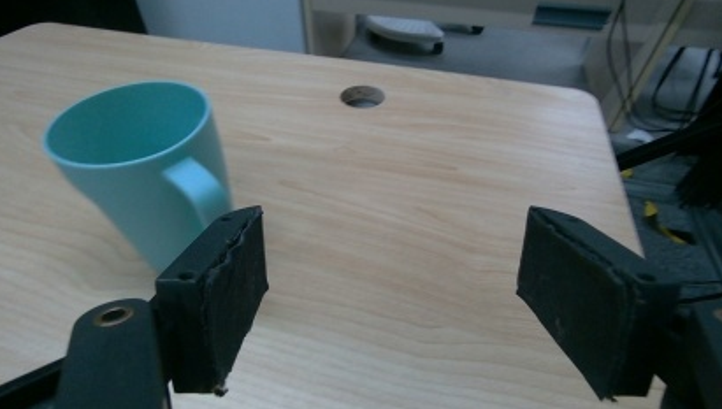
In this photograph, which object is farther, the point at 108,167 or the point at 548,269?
the point at 108,167

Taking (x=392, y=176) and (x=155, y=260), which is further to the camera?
(x=392, y=176)

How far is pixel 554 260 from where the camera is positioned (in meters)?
0.08

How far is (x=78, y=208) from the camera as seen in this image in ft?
0.99

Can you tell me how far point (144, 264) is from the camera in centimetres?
26.3

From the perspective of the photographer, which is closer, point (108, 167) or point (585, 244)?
point (585, 244)

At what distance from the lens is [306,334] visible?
226mm

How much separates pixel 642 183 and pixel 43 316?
160.2 cm

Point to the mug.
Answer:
[132,162]

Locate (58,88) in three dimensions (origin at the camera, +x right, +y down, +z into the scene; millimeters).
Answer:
(-349, -134, 437)

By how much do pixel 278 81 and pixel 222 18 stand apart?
1.18 meters

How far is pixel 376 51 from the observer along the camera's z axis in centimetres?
180.7

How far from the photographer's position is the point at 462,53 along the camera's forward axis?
1.80 m

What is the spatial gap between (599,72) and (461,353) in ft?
5.66

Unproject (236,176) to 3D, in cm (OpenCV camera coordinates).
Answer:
(-10.7, -2.4, 32.8)

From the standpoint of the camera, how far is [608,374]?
69mm

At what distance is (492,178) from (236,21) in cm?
139.2

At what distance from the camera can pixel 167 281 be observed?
0.207ft
